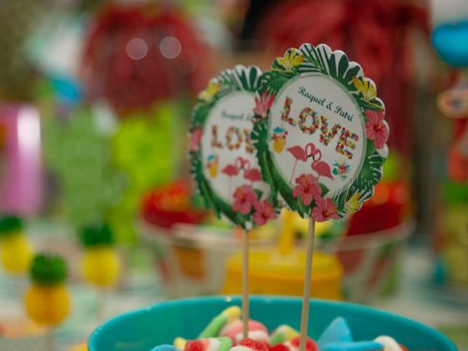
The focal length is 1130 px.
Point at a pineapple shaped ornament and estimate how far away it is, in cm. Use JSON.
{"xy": [48, 290], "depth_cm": 58.6}
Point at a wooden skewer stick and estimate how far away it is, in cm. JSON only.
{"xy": [305, 300], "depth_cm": 48.2}
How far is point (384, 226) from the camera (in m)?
0.739
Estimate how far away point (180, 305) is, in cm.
53.6
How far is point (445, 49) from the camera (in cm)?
69.2
